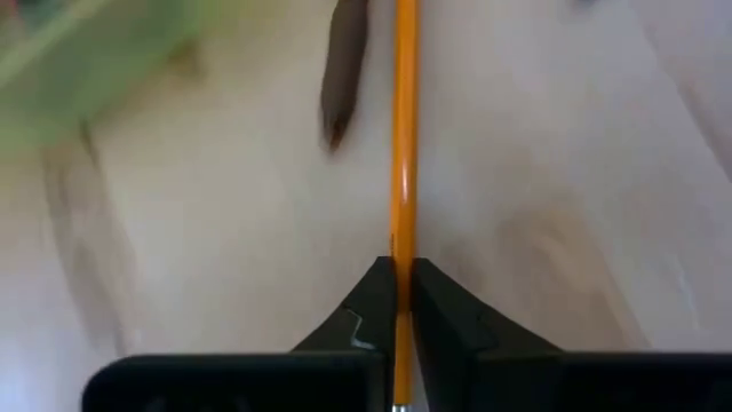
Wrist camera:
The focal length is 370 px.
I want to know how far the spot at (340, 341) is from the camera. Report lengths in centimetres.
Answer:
6.1 cm
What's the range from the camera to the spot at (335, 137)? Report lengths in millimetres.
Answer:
109 mm
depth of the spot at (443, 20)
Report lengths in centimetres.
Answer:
11.0 cm
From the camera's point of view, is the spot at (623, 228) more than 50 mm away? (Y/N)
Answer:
Y
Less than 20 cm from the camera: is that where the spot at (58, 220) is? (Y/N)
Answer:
Y
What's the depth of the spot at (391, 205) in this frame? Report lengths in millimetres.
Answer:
107 mm
